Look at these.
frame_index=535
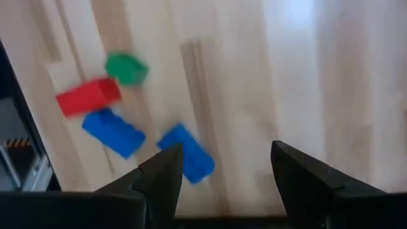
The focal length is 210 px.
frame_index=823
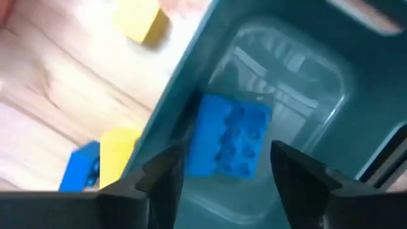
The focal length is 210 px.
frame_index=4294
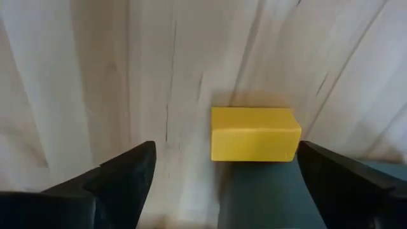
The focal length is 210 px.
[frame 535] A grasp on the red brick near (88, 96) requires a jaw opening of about 3.4 centimetres.
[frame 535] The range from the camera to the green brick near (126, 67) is 20.7 centimetres.
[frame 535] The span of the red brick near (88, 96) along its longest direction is 6.7 centimetres.
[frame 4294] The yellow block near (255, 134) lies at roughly 13.7 centimetres from the camera.
